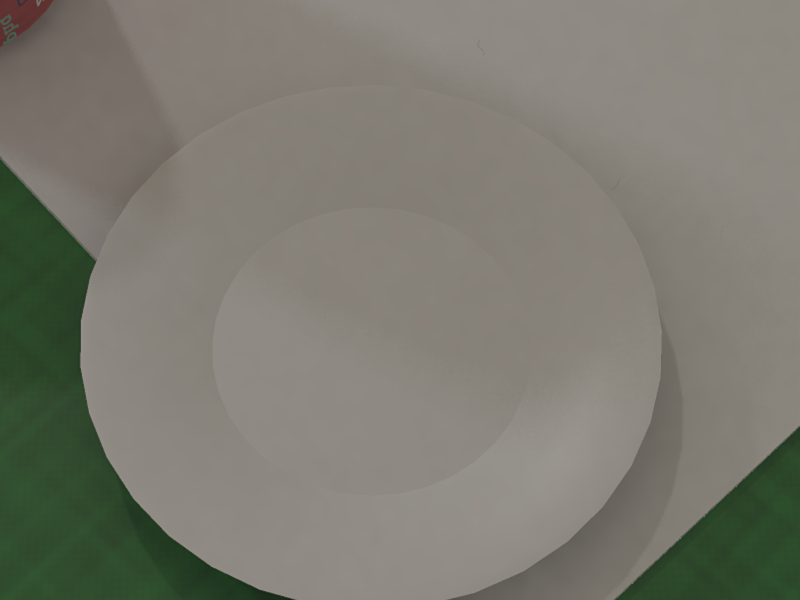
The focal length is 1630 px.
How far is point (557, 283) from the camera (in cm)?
46.3
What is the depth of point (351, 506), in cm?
43.4
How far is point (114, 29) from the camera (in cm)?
51.1
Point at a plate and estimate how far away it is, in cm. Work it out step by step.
Location: (371, 346)
Opposite edges: (81, 342), (661, 342)
Size in pixels = 661 - 81 = 580 px
True size: about 15.8 cm
Depth = focal length * true size / size in pixels = 1630 * 15.8 / 580 = 44.4 cm
